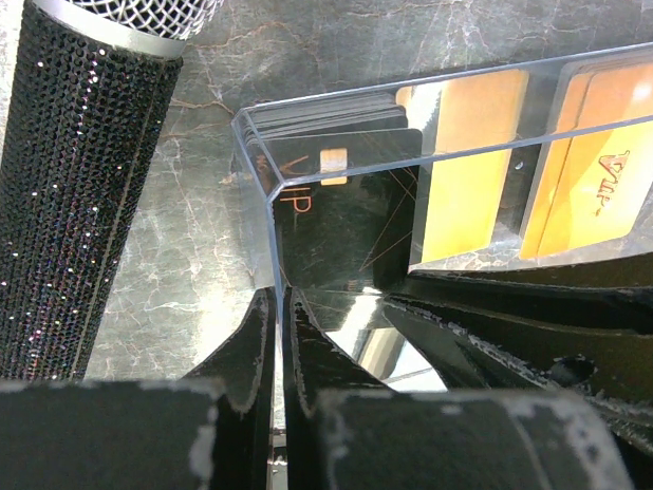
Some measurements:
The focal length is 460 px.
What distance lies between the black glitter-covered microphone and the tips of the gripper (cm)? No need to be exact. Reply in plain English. The Euclidean distance from the gripper fingertips to the black glitter-covered microphone is 9cm.
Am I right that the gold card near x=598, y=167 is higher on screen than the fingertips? Yes.
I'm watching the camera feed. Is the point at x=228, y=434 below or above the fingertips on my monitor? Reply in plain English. In the image, the point at x=228, y=434 is below the fingertips.
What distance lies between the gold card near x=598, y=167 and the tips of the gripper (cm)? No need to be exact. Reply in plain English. The Euclidean distance from the gripper fingertips to the gold card near x=598, y=167 is 15cm.
